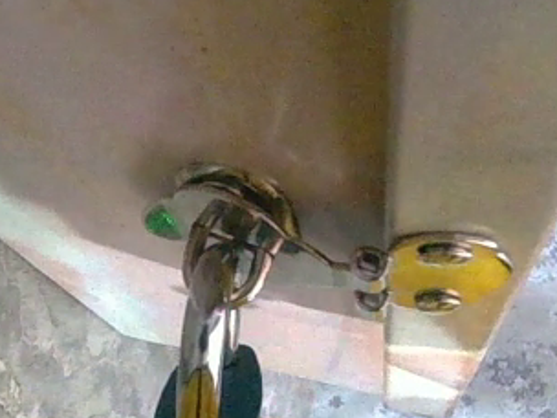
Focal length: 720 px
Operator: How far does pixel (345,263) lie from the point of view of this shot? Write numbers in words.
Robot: ninety-three millimetres
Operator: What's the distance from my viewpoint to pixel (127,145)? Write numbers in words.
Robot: eighty-two millimetres
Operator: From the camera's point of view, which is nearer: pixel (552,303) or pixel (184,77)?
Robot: pixel (184,77)
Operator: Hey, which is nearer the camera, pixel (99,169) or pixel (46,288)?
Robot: pixel (99,169)
